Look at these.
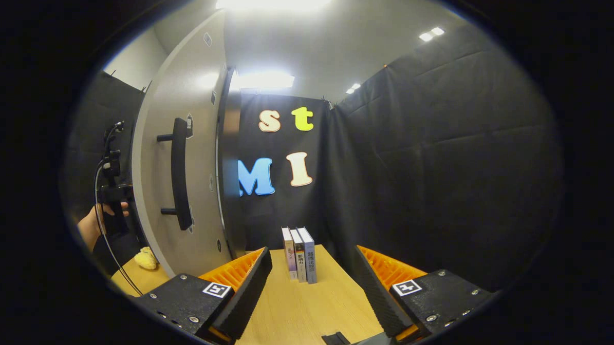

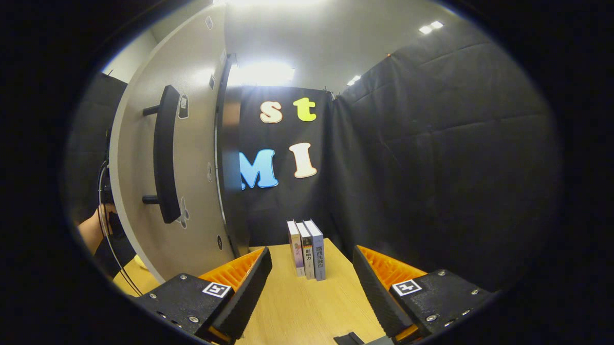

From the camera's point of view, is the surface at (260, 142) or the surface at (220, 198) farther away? The surface at (260, 142).
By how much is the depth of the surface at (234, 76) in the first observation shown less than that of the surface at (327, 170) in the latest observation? 77.1 cm.
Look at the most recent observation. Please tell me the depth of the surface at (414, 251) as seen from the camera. 59.3 cm.
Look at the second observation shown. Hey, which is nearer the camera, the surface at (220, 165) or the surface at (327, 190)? The surface at (220, 165).
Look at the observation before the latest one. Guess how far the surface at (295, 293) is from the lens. 46.0 cm.
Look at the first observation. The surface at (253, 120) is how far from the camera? 122.9 cm.
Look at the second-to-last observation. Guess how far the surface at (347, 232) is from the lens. 102.1 cm.
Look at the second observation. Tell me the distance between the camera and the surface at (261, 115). 118.5 cm.
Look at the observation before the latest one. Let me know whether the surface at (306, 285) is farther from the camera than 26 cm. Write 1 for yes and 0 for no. 1
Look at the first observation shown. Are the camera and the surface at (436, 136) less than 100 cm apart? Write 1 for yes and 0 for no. 1
